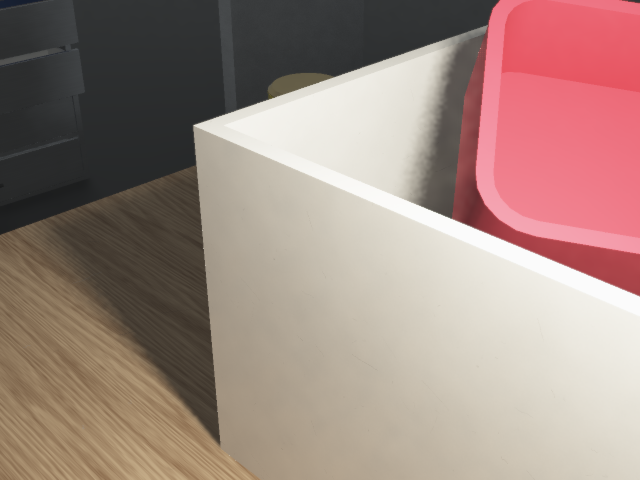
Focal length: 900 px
Distance between the surface at (311,352) and the surface at (201,141) please
Answer in a sentence.
I get 12.2cm.
Which has the larger depth value, the surface at (365,68) or the surface at (311,352)? Answer in a sentence.
The surface at (365,68) is the farther one.
Which is the far one, the surface at (246,22) or the surface at (18,433)? Tell me briefly.
The surface at (246,22), I'd say.
Which is the more faraway one, the surface at (201,141) or the surface at (209,426)? Answer in a sentence.
The farther one is the surface at (209,426).
Check: the surface at (501,428) nearer than 20cm to camera?
No.
